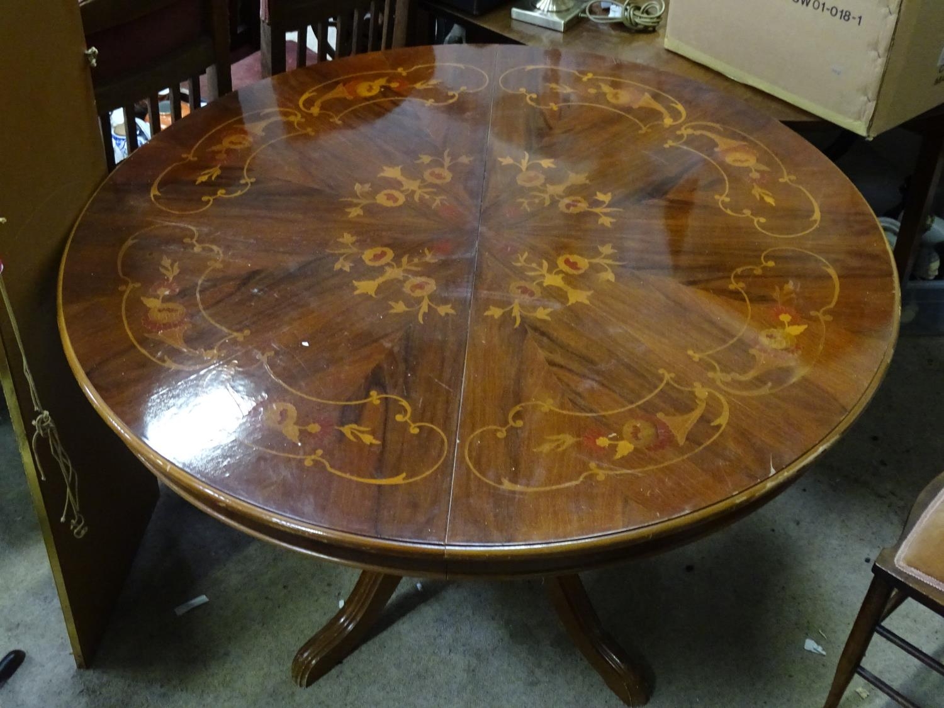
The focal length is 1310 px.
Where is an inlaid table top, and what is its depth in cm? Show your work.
Position in the image: (479, 307)
Endpoints: (65, 307), (898, 307)
Size in pixels = 898 − 65 = 833 px
Actual size ≈ 115.4 cm
Distance = focal length × actual size / size in pixels = 1310 × 115.4 / 833 = 181.5 cm
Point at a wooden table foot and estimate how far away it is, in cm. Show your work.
Position in the image: (343, 628)
Endpoints: (296, 683), (390, 575)
Size in pixels = √((390 − 296)² + (683 − 575)²) = 143 px
Actual size ≈ 24.0 cm
Distance = focal length × actual size / size in pixels = 1310 × 24.0 / 143 = 219.9 cm
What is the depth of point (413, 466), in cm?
162.1
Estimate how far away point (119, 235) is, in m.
1.894
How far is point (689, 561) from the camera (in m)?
2.461
